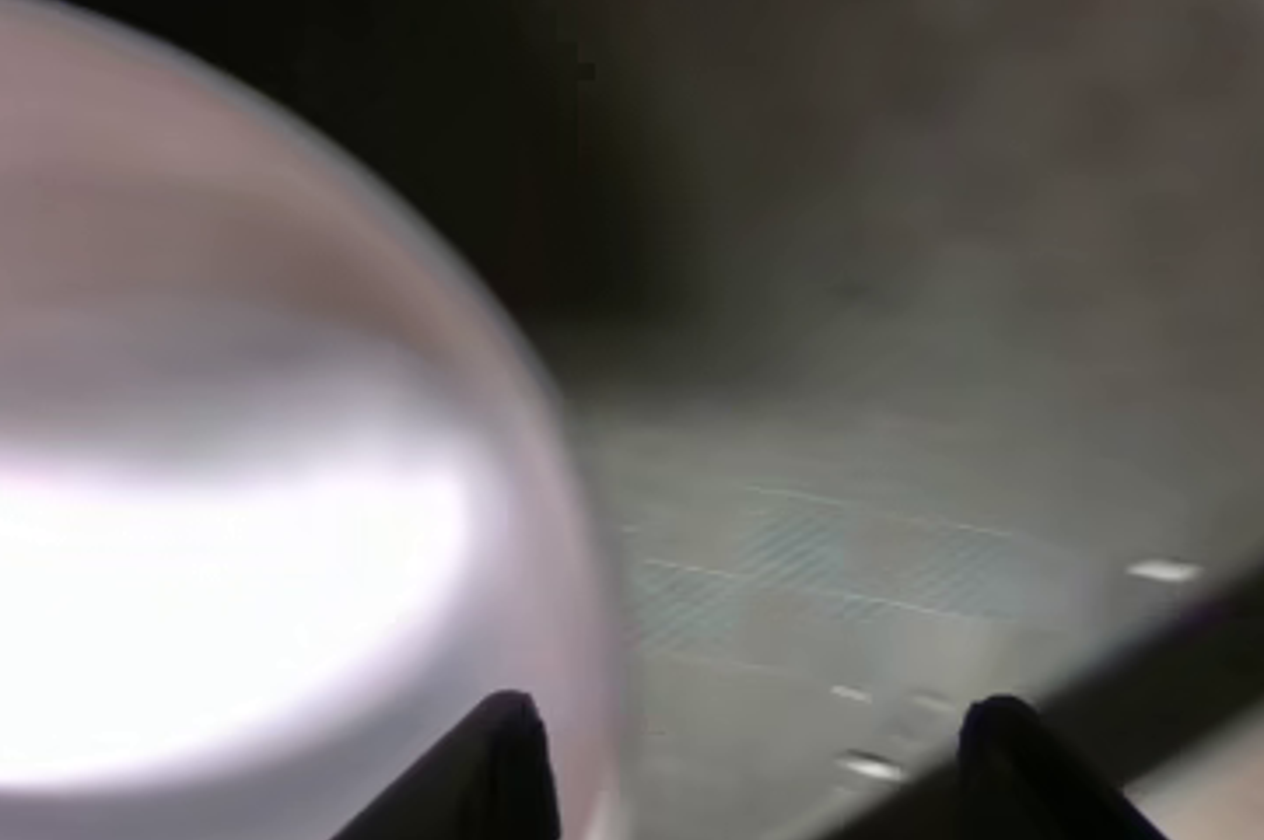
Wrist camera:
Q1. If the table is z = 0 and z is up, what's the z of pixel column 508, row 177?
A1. 0.0 cm

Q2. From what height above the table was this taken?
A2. 14.5 cm

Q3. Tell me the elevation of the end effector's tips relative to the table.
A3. 6.1 cm

